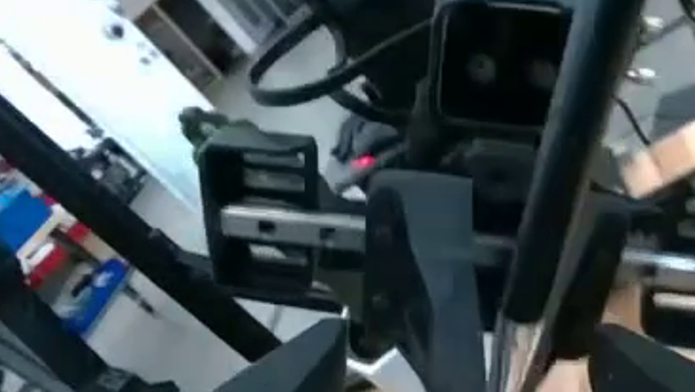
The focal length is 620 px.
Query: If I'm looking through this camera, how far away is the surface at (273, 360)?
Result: The surface at (273, 360) lies at roughly 8.7 cm from the camera.
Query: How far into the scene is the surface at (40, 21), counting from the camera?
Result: Relative to the camera, the surface at (40, 21) sits at a depth of 418.2 cm.
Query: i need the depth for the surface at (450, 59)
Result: Judging by eye, the surface at (450, 59) is 19.7 cm from the camera.
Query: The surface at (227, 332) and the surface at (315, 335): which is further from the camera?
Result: Comparing the surface at (315, 335) and the surface at (227, 332), the more distant object is the surface at (227, 332).
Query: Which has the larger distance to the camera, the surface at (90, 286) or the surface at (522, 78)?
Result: Ranking the surface at (90, 286) and the surface at (522, 78) by depth, the farther comes out as the surface at (90, 286).
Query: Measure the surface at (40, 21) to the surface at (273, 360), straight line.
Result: In the real scene, the surface at (40, 21) and the surface at (273, 360) are separated by 465.3 cm, point to point.
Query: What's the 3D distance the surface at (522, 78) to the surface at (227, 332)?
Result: The segment joining the surface at (522, 78) and the surface at (227, 332) has a length of 56.1 cm.
